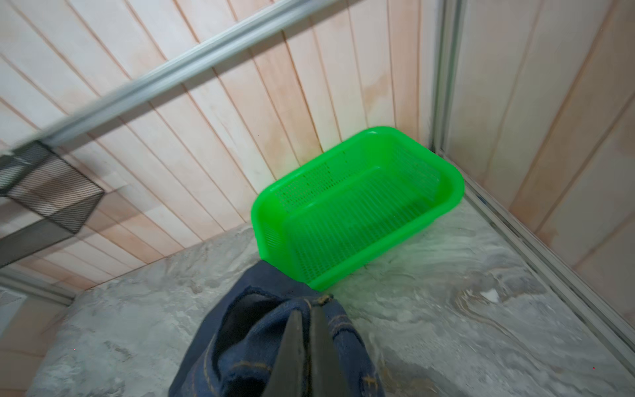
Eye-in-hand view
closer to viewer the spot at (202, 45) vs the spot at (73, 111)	the spot at (202, 45)
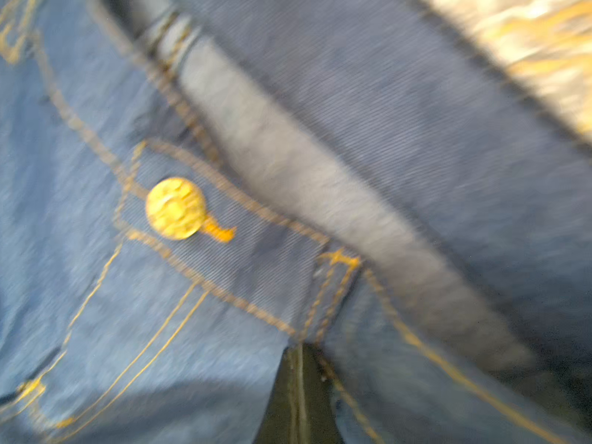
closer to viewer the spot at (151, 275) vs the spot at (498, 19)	the spot at (498, 19)
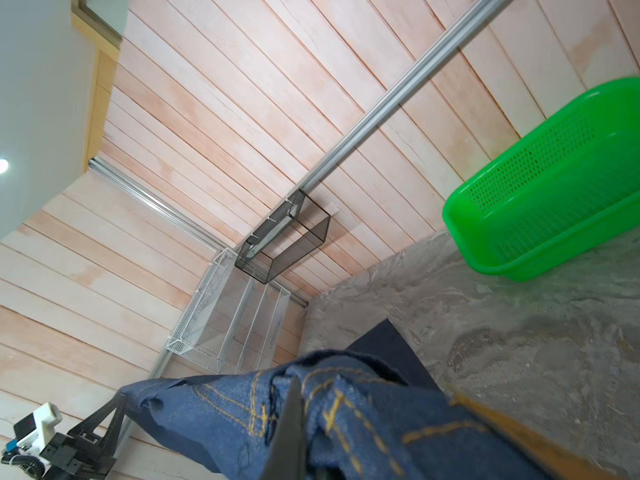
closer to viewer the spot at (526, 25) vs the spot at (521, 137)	the spot at (526, 25)
